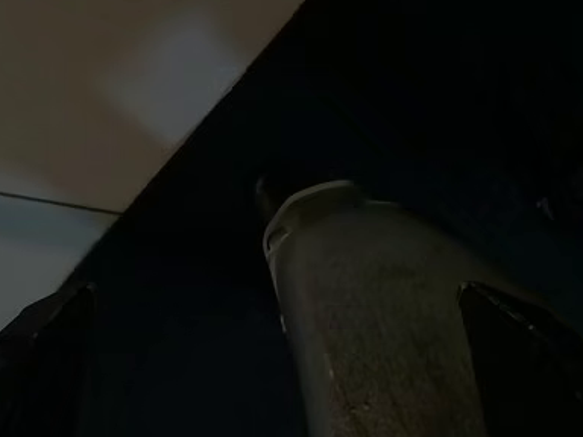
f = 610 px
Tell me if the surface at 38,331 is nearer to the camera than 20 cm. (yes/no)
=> yes
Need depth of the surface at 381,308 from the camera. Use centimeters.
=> around 14.2 cm
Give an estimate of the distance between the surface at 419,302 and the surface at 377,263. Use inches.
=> around 1.0 in
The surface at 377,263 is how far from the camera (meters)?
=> around 0.164 m
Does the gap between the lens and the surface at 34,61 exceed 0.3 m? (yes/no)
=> yes
